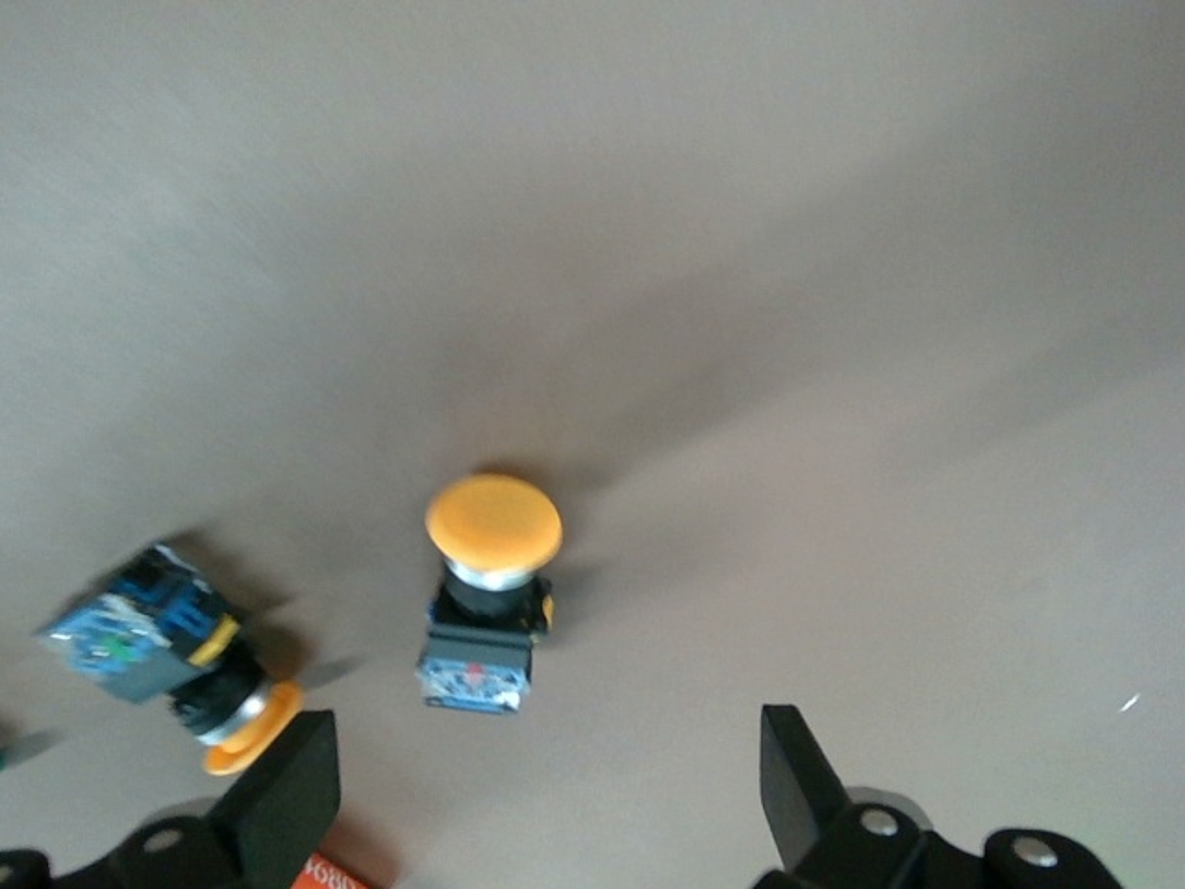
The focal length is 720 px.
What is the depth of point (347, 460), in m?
0.223
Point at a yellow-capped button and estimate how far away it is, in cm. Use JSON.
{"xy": [491, 523], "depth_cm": 20.9}
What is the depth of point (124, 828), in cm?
31.9
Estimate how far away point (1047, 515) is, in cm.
23.5
